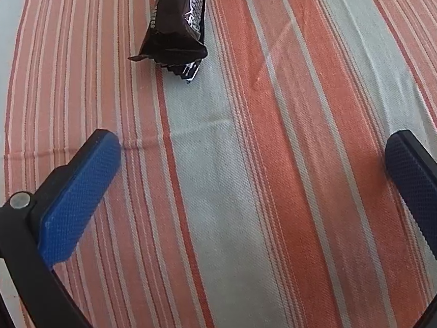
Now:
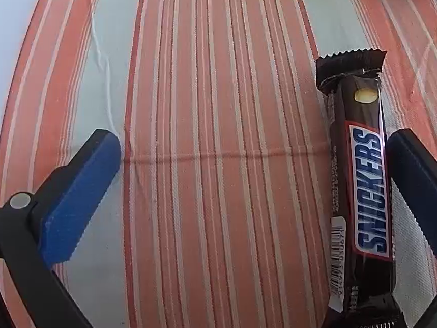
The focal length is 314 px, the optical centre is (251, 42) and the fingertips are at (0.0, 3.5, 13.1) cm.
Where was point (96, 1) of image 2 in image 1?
out of view
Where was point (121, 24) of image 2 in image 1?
[6, 40]
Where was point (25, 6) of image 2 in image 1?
out of view
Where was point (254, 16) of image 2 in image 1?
[107, 20]
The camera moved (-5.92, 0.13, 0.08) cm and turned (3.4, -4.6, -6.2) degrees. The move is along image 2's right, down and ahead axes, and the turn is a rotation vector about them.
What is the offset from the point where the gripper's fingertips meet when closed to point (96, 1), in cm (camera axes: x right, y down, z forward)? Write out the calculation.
In image 1: out of view, so can't triangulate
Depth: about 15.4 cm
Right of the camera: about -8.4 cm
Down from the camera: about -2.2 cm
From the fingertips = (right, down, depth) - fingertips = (-8.4, -2.2, 15.4) - (0.0, 3.5, 13.1) = (-8.4, -5.7, 2.3) cm
Between the fingers? no
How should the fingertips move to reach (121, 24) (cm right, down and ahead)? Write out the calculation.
In image 1: (6, 40)
Lens distortion: too large to triangulate
Depth: about 14.5 cm
Right of the camera: about -6.4 cm
Down from the camera: about -0.9 cm
From the fingertips = (right, down, depth) - fingertips = (-6.4, -0.9, 14.5) - (0.0, 3.5, 13.1) = (-6.4, -4.4, 1.4) cm
Between the fingers? no
